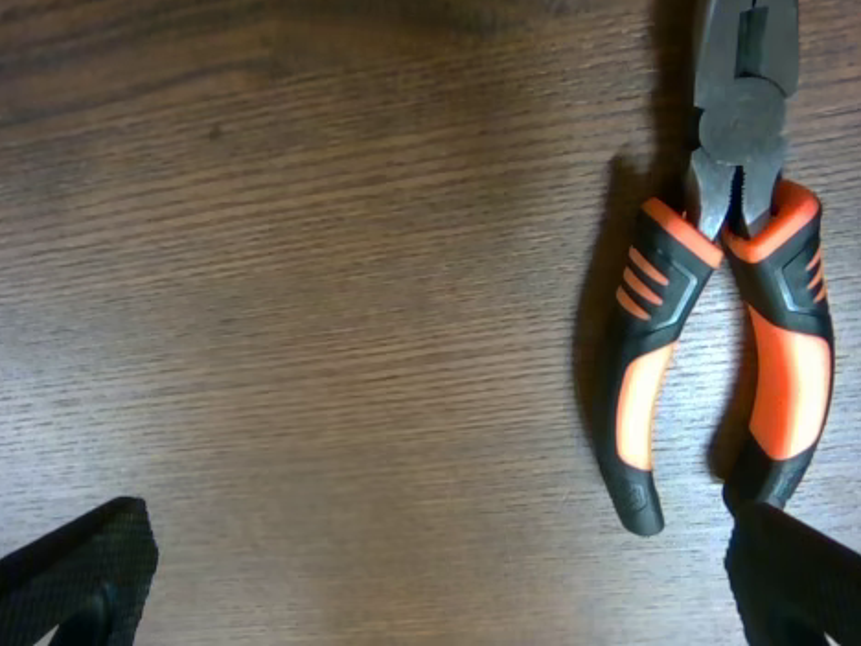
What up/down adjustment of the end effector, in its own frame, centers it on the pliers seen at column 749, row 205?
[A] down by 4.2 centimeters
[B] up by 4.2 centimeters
B

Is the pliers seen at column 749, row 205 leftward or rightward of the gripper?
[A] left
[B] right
B

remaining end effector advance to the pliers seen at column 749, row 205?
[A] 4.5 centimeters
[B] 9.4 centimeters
A

